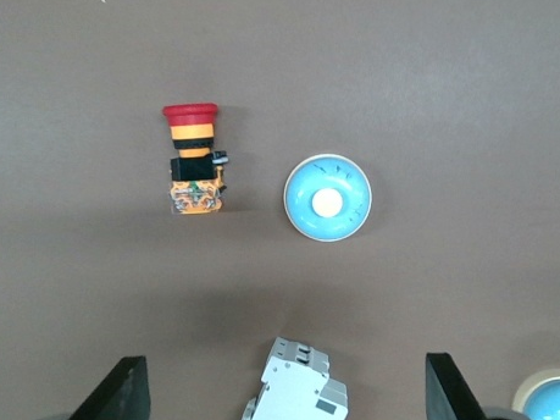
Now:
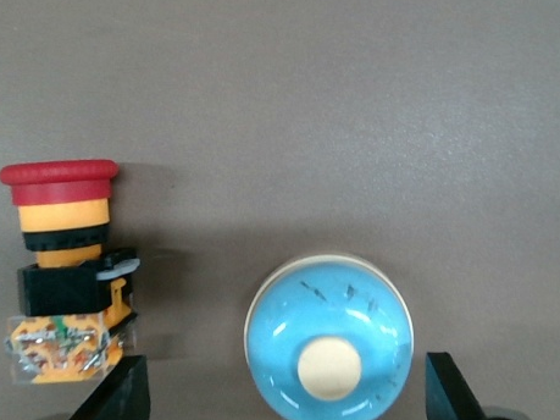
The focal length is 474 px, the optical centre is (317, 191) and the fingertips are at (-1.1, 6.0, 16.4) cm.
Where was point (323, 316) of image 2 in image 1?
[325, 180]
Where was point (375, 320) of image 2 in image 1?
[349, 182]
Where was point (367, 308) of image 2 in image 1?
[346, 176]
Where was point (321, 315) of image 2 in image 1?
[324, 179]
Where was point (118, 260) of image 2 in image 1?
[219, 156]
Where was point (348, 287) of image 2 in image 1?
[336, 166]
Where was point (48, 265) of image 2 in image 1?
[186, 156]
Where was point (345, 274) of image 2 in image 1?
[336, 161]
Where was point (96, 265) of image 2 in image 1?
[210, 156]
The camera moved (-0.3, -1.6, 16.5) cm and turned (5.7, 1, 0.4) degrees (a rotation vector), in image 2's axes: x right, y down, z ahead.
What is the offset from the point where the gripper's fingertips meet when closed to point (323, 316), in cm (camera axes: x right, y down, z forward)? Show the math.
Match in image 1: (325, 180)
Lens distortion: small
Corrected for the turn = (325, 180) rotated by (-5.7, -1, -0.4) degrees = (317, 227)
Disparity in y = 227 - 316 = -89 px
Pixels from centre = 227 - 191 = 36 px
Depth = (focal length * move down - pixels from centre * move ahead) / disparity = (474 * (-1.6) - 36 * 16.5) / (-89) = (-758.4 - 594) / (-89) = -1352.4 / (-89) = 15.2 cm
Right of the camera = (x - centre x) * depth / focal length = (323 - 317) * 15.2 / 474 = 0.2 cm
Down from the camera = (y - centre y) * depth / focal length = (316 - 191) * 15.2 / 474 = 4.0 cm
From the fingertips = (right, down, depth) - fingertips = (0.2, 4.0, 15.2) - (-1.1, 6.0, 16.4) = (1.3, -2.0, -1.2) cm
Would the fingertips close on that exact spot? no
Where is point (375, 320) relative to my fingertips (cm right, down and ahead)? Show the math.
Match in image 1: (349, 182)
Lens distortion: small
Corrected for the turn = (349, 182) rotated by (-5.7, -1, -0.4) degrees = (341, 229)
Disparity in y = 229 - 320 = -91 px
Pixels from centre = 229 - 191 = 38 px
Depth = (focal length * move down - pixels from centre * move ahead) / disparity = (474 * (-1.6) - 38 * 16.5) / (-91) = (-758.4 - 627) / (-91) = -1385.4 / (-91) = 15.2 cm
Right of the camera = (x - centre x) * depth / focal length = (375 - 317) * 15.2 / 474 = 1.9 cm
Down from the camera = (y - centre y) * depth / focal length = (320 - 191) * 15.2 / 474 = 4.1 cm
From the fingertips = (right, down, depth) - fingertips = (1.9, 4.1, 15.2) - (-1.1, 6.0, 16.4) = (3.0, -1.9, -1.2) cm
Would the fingertips close on that exact spot? no
